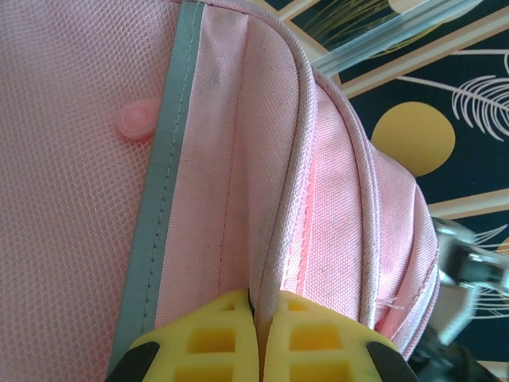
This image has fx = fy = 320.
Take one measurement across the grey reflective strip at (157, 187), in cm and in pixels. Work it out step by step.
Real size ≈ 1.1 cm
Edges: (144, 185), (173, 191)
Size in the image = √((173 − 144)² + (191 − 185)²) = 30 px
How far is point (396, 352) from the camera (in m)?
0.061
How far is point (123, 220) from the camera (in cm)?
11.2
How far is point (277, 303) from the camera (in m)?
0.080
